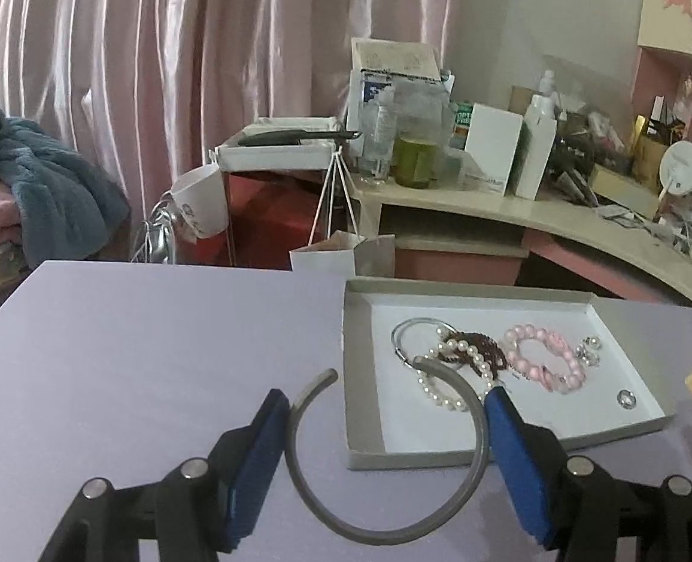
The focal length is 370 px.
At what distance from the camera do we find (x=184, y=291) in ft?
1.22

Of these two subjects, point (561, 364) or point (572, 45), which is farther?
point (572, 45)

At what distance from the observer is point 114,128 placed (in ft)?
2.76

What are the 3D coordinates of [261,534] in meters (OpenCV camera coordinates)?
(-0.055, 0.148, 0.177)

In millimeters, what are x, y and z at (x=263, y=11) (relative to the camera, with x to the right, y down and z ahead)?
(-235, -696, 745)

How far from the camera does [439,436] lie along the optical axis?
24.1cm

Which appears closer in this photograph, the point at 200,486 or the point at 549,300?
the point at 200,486

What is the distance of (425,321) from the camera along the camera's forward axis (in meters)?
0.35

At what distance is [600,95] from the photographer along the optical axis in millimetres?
833

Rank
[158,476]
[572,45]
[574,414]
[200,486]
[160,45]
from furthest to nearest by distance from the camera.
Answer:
[572,45], [160,45], [574,414], [158,476], [200,486]

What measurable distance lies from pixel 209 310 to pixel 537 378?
0.32 m

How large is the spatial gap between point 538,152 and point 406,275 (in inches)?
15.90

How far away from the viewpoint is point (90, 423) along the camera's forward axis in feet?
0.73

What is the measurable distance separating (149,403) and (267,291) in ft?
0.56

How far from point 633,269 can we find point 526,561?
0.73 metres

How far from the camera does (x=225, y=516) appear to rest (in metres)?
0.06

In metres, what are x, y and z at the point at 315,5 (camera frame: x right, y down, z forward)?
(-0.103, -0.714, 0.754)

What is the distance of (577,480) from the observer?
0.192ft

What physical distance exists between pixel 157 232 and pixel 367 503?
73.2 cm

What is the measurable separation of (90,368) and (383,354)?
0.891 feet

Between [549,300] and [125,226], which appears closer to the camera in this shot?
[549,300]

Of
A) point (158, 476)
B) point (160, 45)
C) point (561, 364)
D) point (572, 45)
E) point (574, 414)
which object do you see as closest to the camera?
point (158, 476)

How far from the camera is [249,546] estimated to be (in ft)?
0.55
